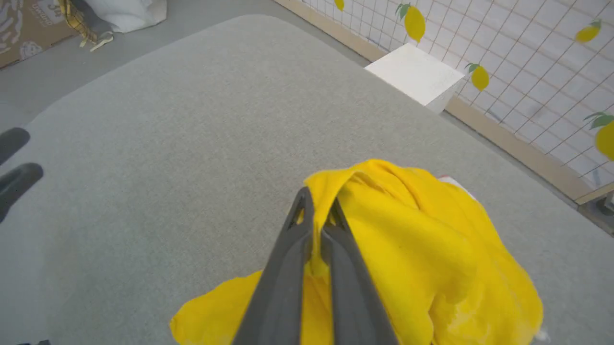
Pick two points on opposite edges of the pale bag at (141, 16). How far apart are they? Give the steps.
True size ≈ 30.0 cm
Opposite edges: (98, 16), (166, 16)
Apparent size = 166 - 98 = 68 px
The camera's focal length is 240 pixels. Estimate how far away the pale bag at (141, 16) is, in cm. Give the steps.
Distance = focal length * true size / apparent size = 240 * 30.0 / 68 = 105.9 cm
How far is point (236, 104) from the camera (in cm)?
32.2
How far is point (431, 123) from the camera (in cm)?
31.3
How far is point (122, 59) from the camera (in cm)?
100.8
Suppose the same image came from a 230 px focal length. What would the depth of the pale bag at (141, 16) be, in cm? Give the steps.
Distance = focal length * true size / apparent size = 230 * 30.0 / 68 = 101.5 cm
